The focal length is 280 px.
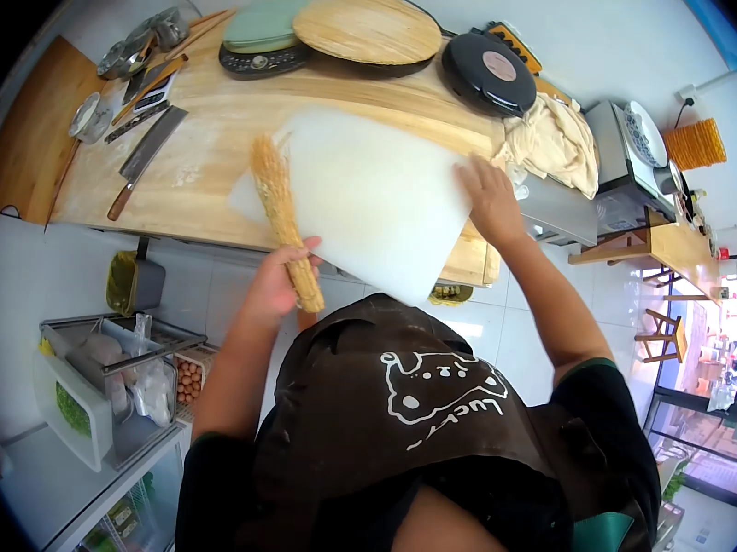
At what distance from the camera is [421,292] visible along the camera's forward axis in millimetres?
434

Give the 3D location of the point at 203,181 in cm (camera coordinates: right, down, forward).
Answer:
(-37.5, -21.6, 53.5)

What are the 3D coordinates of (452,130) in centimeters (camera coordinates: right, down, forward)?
(19.9, -36.1, 60.5)

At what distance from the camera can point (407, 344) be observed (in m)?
0.38

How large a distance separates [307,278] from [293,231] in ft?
0.25

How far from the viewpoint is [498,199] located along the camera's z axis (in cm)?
38.9

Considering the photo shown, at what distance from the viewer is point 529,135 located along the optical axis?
593mm

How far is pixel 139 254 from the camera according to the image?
120.1cm

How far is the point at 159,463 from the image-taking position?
2.379ft

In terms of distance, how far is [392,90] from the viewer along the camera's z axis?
599mm

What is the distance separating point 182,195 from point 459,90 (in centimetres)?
71.8

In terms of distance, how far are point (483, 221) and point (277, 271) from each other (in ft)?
1.05

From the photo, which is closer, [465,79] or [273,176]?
[273,176]

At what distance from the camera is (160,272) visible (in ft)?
4.16

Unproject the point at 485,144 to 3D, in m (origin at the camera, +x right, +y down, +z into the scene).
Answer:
(0.281, -0.326, 0.598)

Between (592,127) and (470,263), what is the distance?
82.9 cm

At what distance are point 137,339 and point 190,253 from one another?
0.57 metres

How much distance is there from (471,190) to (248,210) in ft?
1.39

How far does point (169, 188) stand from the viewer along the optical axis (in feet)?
1.73
